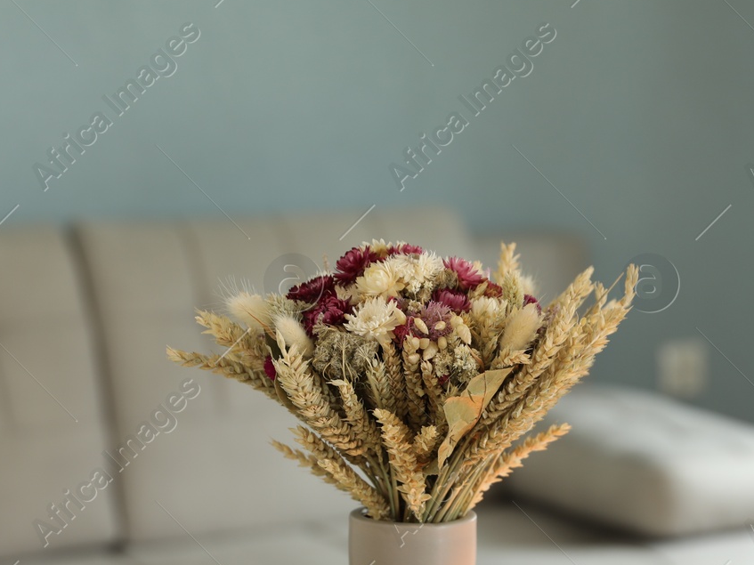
(1) Estimate how far from the lens the dried flower bouquet at (415,370) is. Report lengths in feet.
Solution: 4.1 feet
(2) Guess how far the point at (589,325) is from the lens. Report lengths in feet.
Solution: 4.2 feet
(3) Give the depth of the point at (330,310) relative to the camera. Report lengths in feet.
Solution: 4.2 feet
(4) Where along the depth axis is the point at (467,353), counting from the camera? Report lengths in feet.
Solution: 4.1 feet
